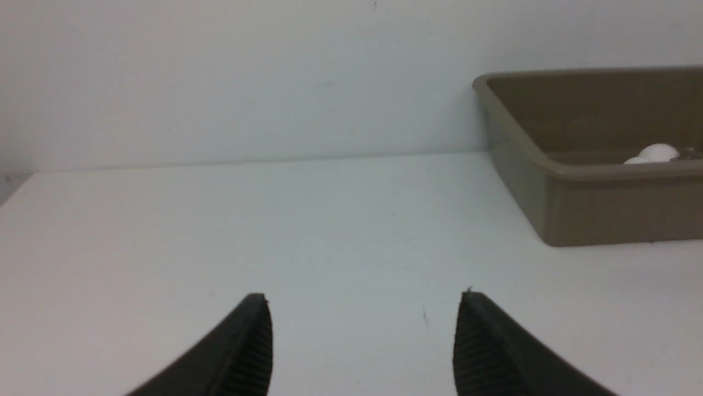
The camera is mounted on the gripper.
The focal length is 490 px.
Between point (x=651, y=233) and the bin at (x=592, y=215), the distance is 0.071 m.
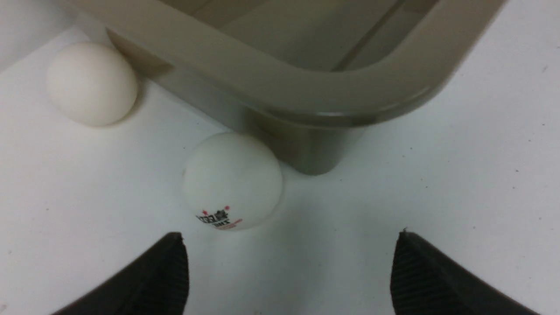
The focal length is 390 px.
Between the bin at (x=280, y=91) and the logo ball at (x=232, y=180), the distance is 0.059 m.
